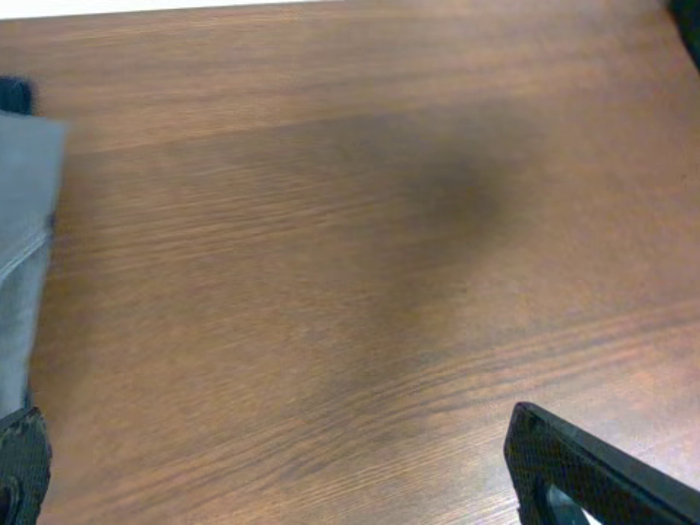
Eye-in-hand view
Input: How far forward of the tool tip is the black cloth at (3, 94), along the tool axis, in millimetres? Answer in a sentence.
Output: Along where the gripper points, the separation between its tips and the black cloth at (3, 94) is 302 millimetres.
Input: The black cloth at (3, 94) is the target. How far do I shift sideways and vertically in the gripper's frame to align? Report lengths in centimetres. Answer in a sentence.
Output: In the gripper's own frame, pointing the fingers straight at the black cloth at (3, 94) calls for a shift of 20.9 centimetres left and 3.1 centimetres up.
